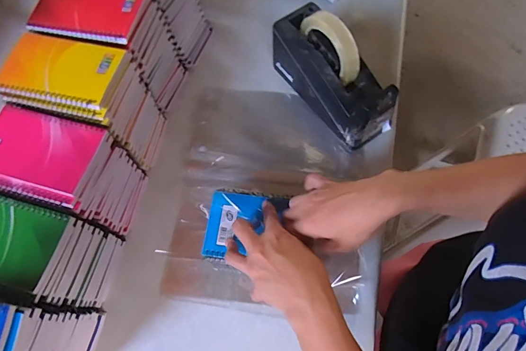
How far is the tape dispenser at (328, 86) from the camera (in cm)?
50.2
